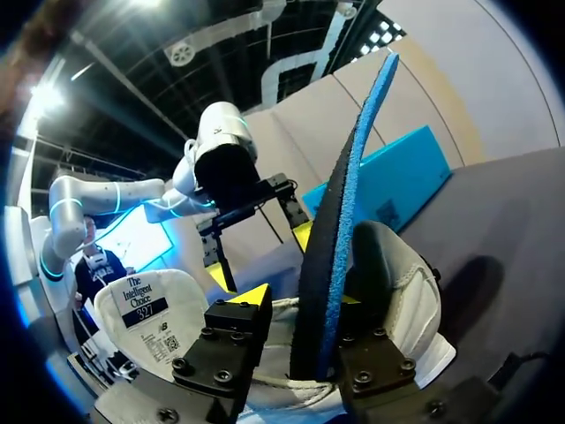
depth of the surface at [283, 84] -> 4.303 m
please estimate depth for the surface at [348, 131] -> 1.709 m
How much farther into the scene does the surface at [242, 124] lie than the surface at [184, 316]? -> 0.196 m
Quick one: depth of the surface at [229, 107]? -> 0.330 m
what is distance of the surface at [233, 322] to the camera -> 0.069 m
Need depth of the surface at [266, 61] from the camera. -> 3.385 m
